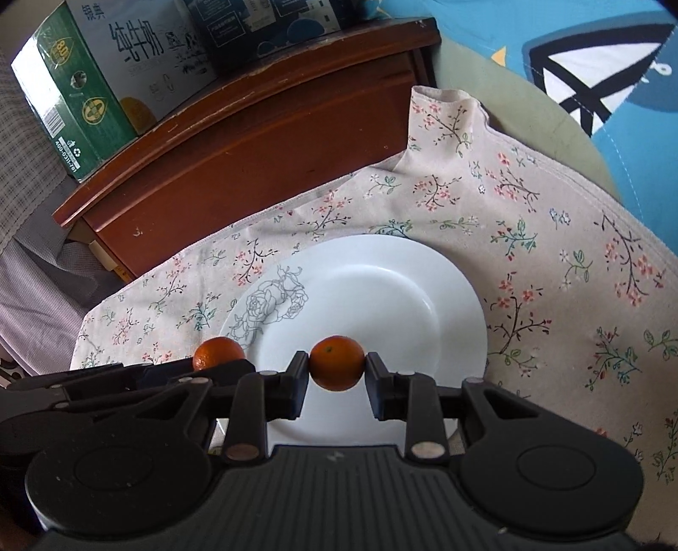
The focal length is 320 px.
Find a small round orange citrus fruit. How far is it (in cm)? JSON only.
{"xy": [337, 358], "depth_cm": 13.4}
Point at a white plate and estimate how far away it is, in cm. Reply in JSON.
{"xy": [394, 295], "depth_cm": 23.6}
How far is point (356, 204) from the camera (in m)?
0.327
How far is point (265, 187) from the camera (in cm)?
34.0
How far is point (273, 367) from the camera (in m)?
0.231
